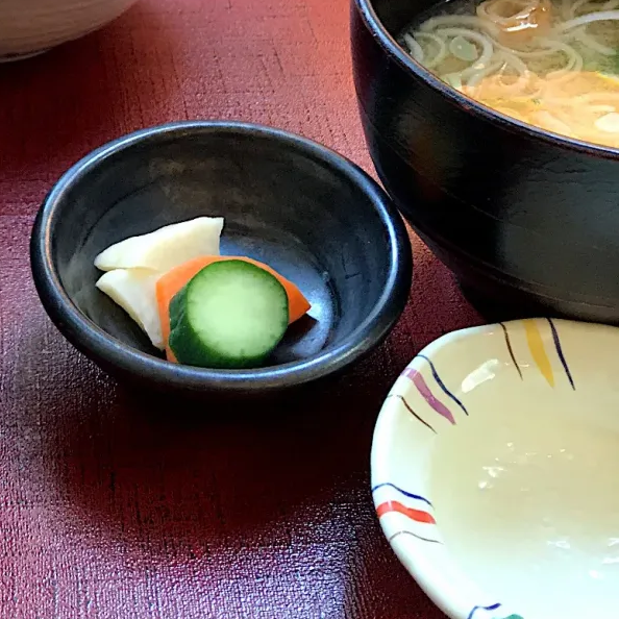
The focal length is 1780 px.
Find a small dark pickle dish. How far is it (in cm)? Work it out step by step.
Location: (261, 224)
Opposite edges: (33, 229), (410, 264)
Size in pixels = sqrt((410 - 33)^2 + (264 - 229)^2) = 379 px
Real size ≈ 9.2 cm
Depth = focal length * real size / size in pixels = 1780 * 9.2 / 379 = 43.2 cm
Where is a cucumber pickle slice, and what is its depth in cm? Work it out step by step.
Location: (228, 316)
Opposite edges: (170, 344), (285, 291)
Size in pixels = sqrt((285 - 170)^2 + (344 - 291)^2) = 127 px
Real size ≈ 2.9 cm
Depth = focal length * real size / size in pixels = 1780 * 2.9 / 127 = 40.6 cm
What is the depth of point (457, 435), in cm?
38.3
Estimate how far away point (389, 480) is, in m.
0.37
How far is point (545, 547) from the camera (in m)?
0.37
